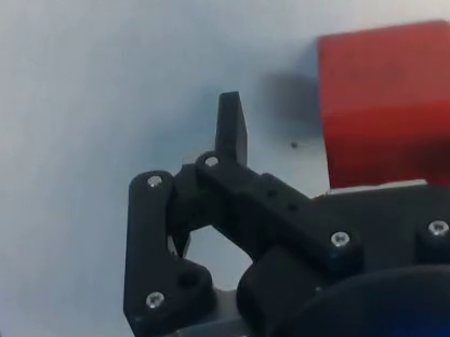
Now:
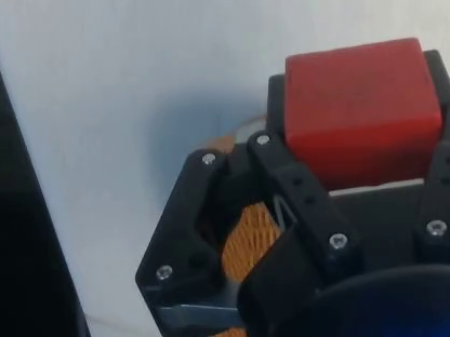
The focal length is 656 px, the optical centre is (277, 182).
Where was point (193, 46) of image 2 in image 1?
hidden
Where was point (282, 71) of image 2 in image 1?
out of view
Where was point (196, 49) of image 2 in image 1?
hidden
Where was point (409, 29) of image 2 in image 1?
out of view
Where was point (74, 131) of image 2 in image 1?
out of view
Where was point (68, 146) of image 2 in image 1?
out of view
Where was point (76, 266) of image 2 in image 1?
out of view
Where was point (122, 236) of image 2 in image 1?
out of view
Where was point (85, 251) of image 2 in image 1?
out of view
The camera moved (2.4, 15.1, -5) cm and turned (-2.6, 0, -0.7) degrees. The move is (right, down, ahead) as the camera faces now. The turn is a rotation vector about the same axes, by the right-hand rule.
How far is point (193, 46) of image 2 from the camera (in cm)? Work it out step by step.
Same point in image 1: hidden, so can't triangulate
Depth by eye ≈ 41.5 cm
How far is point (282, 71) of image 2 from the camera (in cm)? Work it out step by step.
Same point in image 1: out of view, so can't triangulate
Depth by eye ≈ 42.2 cm
